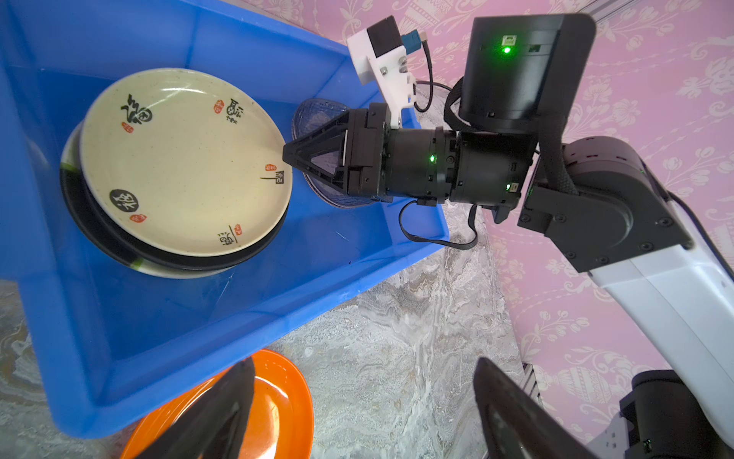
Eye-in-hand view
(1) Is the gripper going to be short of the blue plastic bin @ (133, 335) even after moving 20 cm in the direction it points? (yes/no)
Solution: no
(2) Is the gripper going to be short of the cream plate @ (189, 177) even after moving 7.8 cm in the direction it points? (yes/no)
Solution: yes
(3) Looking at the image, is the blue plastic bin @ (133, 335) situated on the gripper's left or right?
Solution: left
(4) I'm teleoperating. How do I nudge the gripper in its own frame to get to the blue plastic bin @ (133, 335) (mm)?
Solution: 173 to the left, 70 down and 80 forward
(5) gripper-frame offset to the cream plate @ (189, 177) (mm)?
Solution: 147 to the left, 23 up and 156 forward
